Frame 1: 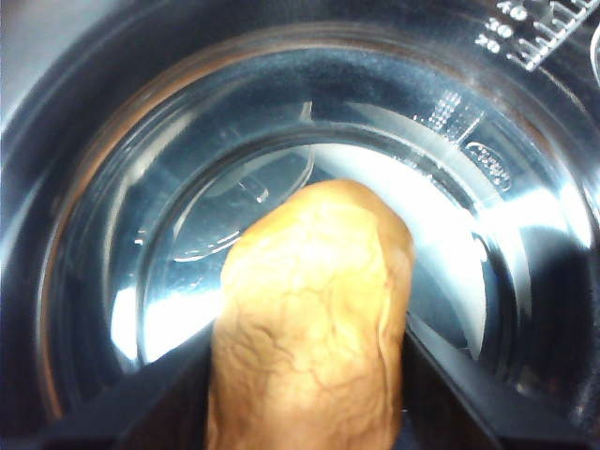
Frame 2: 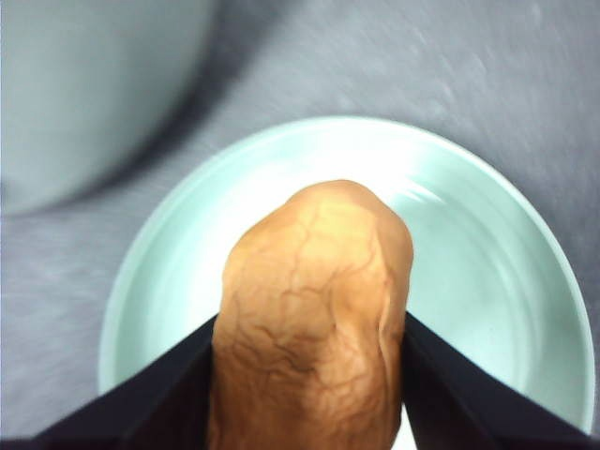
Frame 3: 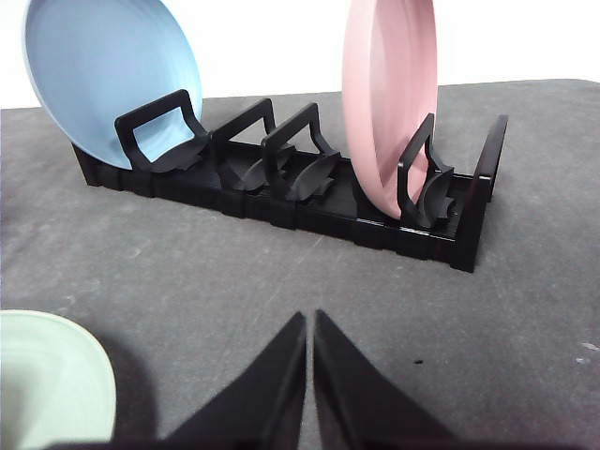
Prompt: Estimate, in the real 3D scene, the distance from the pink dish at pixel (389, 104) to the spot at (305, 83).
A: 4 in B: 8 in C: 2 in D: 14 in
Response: D

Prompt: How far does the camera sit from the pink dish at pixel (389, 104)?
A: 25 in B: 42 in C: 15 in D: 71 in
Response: C

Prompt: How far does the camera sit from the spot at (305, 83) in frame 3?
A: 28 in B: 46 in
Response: A

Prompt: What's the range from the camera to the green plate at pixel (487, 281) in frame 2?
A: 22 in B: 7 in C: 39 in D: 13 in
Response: B

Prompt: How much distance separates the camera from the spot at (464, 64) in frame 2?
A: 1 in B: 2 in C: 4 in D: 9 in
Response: D

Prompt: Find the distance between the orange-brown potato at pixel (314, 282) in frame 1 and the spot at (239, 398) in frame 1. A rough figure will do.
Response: 1 in.

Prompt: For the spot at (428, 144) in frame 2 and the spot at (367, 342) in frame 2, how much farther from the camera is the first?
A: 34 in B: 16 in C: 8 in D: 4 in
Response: D

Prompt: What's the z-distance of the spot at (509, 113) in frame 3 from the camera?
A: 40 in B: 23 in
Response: B

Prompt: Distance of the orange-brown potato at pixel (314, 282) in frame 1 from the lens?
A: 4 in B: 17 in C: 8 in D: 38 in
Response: A

